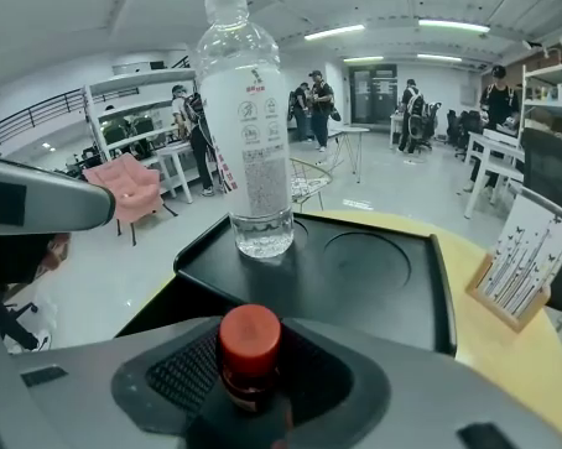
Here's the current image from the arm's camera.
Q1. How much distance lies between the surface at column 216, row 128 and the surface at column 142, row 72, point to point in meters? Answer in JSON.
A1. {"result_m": 3.18}

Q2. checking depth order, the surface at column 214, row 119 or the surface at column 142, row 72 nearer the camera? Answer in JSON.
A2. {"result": "surface at column 214, row 119"}

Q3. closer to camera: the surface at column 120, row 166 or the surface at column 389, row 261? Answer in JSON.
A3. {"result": "surface at column 389, row 261"}

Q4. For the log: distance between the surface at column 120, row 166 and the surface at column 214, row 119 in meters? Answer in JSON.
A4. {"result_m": 2.61}

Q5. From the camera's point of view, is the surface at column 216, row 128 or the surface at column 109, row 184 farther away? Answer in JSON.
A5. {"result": "surface at column 109, row 184"}

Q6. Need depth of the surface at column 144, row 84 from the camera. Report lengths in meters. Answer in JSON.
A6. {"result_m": 2.14}

